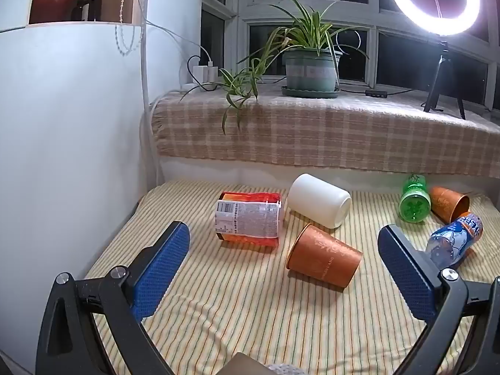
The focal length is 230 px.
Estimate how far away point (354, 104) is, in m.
0.459
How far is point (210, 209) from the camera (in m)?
0.429
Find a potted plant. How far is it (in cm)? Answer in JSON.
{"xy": [310, 69], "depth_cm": 49.3}
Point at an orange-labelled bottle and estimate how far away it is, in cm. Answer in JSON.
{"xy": [249, 219], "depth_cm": 31.3}
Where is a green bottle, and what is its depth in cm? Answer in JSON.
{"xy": [414, 202], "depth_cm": 37.3}
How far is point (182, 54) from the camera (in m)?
0.585
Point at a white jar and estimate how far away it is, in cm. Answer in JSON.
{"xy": [319, 200], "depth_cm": 37.0}
